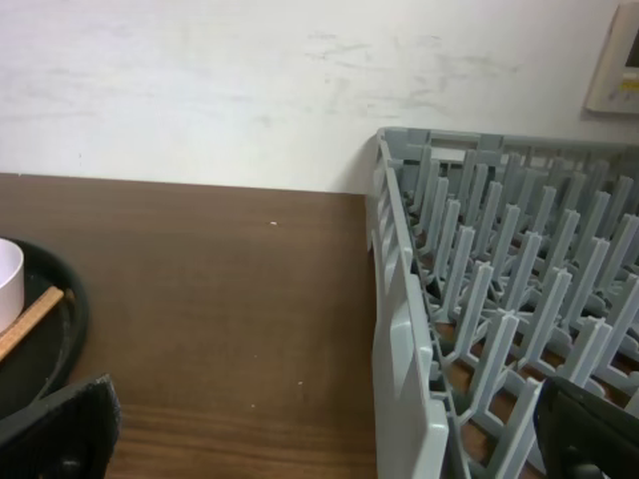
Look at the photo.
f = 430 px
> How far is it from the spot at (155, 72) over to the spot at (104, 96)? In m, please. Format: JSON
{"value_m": 0.08}
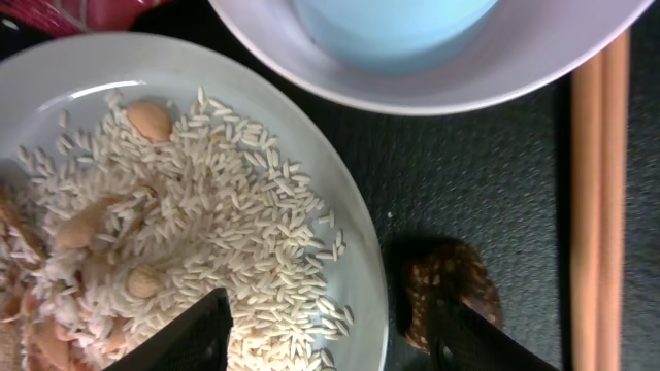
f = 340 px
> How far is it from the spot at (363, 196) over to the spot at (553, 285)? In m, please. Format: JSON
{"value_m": 0.08}
